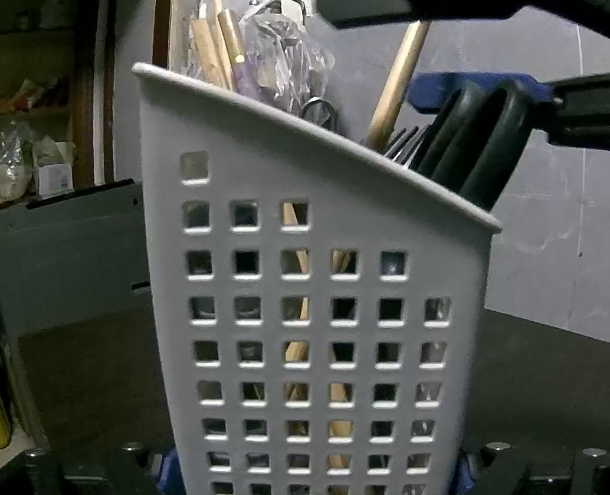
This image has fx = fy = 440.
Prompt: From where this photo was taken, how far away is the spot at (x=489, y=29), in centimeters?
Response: Close to 46.2 centimeters.

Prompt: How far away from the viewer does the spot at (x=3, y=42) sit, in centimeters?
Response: 143.9 centimeters, roughly.

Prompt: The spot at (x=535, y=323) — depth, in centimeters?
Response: The camera is 44.7 centimeters from the spot at (x=535, y=323).

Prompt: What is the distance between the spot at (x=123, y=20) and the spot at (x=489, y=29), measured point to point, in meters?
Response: Somewhere around 1.547 meters.

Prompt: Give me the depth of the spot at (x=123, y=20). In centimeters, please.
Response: Estimated at 150.3 centimeters.

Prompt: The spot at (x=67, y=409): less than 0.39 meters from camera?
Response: Yes.

